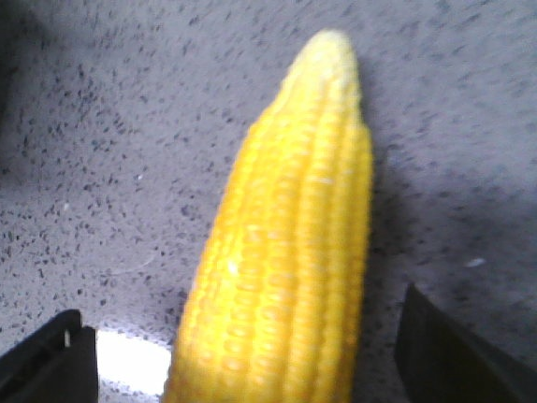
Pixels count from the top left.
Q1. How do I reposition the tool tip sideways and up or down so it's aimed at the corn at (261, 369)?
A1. 0.004 m right, 0.005 m down

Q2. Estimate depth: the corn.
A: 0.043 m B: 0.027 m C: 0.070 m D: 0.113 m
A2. D

